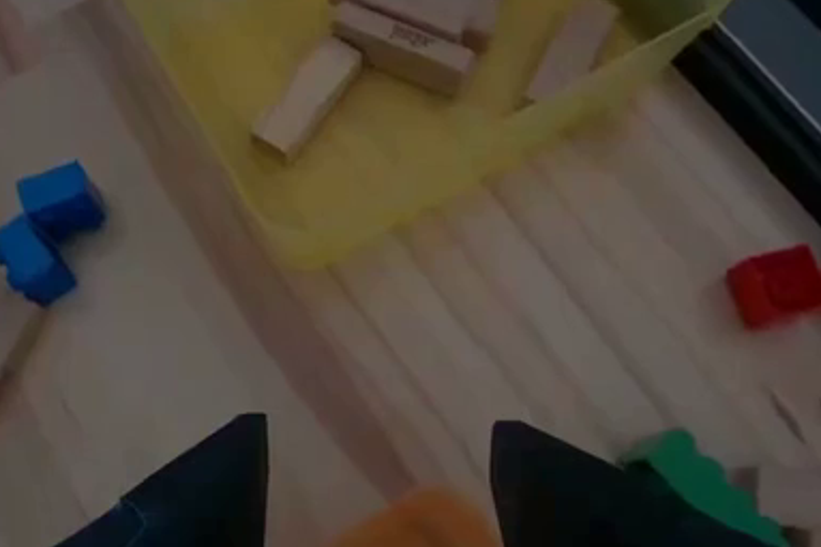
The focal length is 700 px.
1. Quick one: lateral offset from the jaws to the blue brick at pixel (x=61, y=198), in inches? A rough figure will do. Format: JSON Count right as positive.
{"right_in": -5}
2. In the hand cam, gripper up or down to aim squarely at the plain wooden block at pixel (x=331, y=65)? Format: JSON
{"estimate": "up"}
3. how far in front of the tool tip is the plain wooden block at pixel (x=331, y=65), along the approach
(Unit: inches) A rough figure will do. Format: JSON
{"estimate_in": 12}
